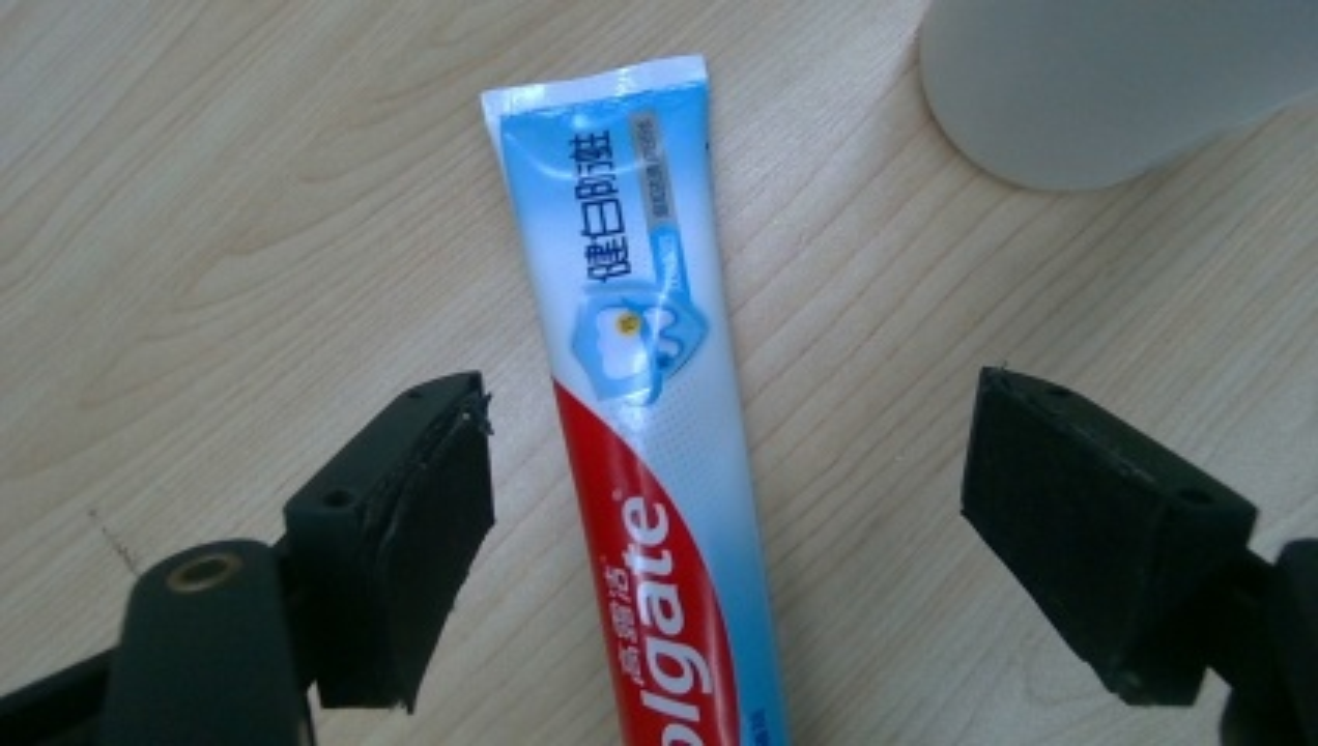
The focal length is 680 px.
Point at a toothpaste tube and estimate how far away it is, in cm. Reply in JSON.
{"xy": [601, 141], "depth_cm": 16.8}
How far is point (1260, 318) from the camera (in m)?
0.166
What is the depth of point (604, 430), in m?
0.152
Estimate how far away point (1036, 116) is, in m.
0.139
